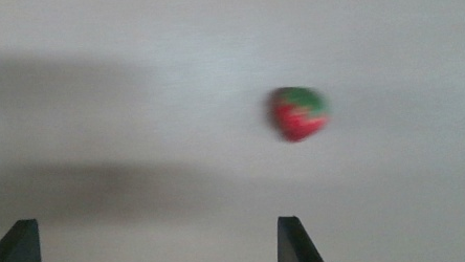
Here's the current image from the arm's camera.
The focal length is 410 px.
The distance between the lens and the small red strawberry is 0.256 m.
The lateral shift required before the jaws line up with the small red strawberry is 0.083 m right.
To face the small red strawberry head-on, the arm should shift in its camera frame up.
